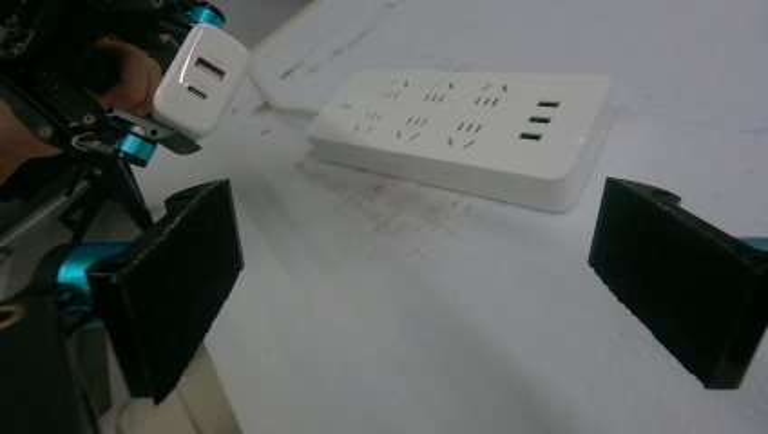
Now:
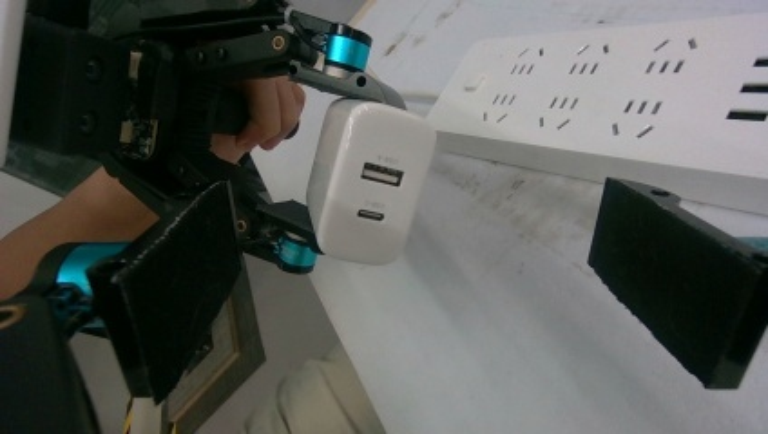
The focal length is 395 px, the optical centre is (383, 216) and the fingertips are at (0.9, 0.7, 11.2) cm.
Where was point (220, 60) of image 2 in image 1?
[107, 5]
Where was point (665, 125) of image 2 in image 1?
[482, 140]
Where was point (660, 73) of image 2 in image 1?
[483, 105]
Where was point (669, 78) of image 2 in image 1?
[488, 109]
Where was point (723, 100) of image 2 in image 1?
[518, 126]
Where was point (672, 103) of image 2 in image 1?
[488, 126]
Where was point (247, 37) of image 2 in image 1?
out of view
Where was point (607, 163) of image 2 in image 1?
[443, 166]
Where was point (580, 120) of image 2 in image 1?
[427, 134]
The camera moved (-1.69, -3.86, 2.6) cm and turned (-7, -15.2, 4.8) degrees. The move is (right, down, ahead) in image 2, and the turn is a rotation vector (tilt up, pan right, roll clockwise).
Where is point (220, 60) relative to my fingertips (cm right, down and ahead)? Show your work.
Same point in image 1: (107, 5)
Lens distortion: small
Without the rotation = (107, 5) rotated by (7, 15.2, -4.8) degrees = (213, -7)
Disparity in y = -7 - 60 = -67 px
Pixels from centre = -7 - 216 = -223 px
Depth = (focal length * move down - pixels from centre * move ahead) / disparity = (395 * (-3.86) - (-223) * 2.6) / (-67) = (-1524.7 - (-579.8)) / (-67) = -944.9 / (-67) = 14.1 cm
Right of the camera = (x - centre x) * depth / focal length = (220 - 383) * 14.1 / 395 = -5.8 cm
Down from the camera = (y - centre y) * depth / focal length = (60 - 216) * 14.1 / 395 = -5.6 cm
From the fingertips = (right, down, depth) - fingertips = (-5.8, -5.6, 14.1) - (0.9, 0.7, 11.2) = (-6.7, -6.3, 2.9) cm
Would the fingertips close on that exact spot? no
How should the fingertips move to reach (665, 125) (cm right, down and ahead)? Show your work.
Same point in image 1: (482, 140)
Lens distortion: small
Without the rotation = (482, 140) rotated by (7, 15.2, -4.8) degrees = (600, 62)
Disparity in x = 600 - 665 = -65 px
Pixels from centre = 600 - 383 = 217 px
Depth = (focal length * move right - pixels from centre * move ahead) / disparity = (395 * (-1.69) - 217 * 2.6) / (-65) = (-667.55 - 564.2) / (-65) = -1231.75 / (-65) = 18.9 cm
Right of the camera ≈ 13.7 cm
Down from the camera ≈ -4.4 cm
From the fingertips = (right, down, depth) - fingertips = (13.7, -4.4, 18.9) - (0.9, 0.7, 11.2) = (12.8, -5.1, 7.7) cm
Would the fingertips close on that exact spot? no
